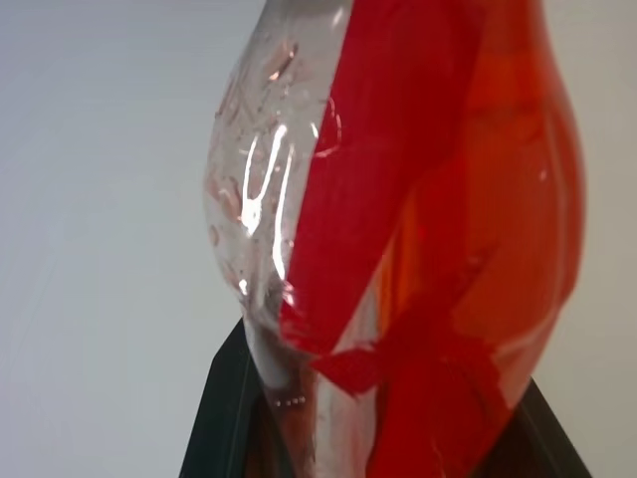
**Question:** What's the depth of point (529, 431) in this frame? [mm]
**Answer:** It's 63 mm away.

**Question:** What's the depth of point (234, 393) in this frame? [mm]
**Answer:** It's 64 mm away.

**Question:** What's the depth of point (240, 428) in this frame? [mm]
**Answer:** It's 59 mm away.

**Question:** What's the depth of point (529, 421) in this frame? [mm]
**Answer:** It's 64 mm away.

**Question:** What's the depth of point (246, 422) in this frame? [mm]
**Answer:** It's 60 mm away.

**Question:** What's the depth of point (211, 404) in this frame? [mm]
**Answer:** It's 66 mm away.

